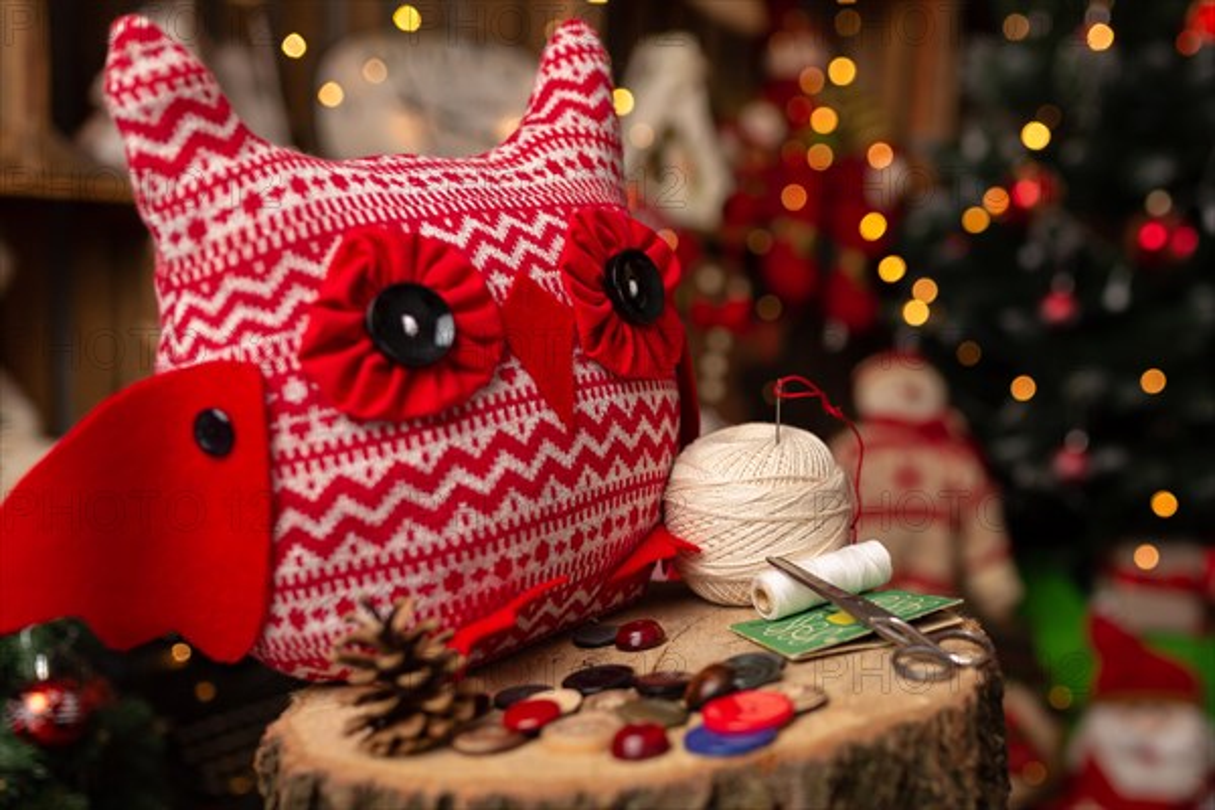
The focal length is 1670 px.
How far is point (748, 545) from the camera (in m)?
0.734
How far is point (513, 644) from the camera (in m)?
0.704
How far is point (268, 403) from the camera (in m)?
0.636
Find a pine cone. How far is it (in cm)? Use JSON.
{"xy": [403, 681], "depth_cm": 62.1}
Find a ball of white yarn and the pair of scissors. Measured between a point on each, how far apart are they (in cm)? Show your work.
Ball of white yarn: at (754, 505), depth: about 72.9 cm
Pair of scissors: at (900, 630), depth: about 69.2 cm
Difference in the image plane: about 7.6 cm
Depth difference = 72.9 - 69.2 = 3.7 cm
Straight-line distance = sqrt(difference in the image plane^2 + depth difference^2) = sqrt(7.6^2 + 3.7^2) = 8.5 cm
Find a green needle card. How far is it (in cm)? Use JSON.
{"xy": [835, 624], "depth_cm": 71.0}
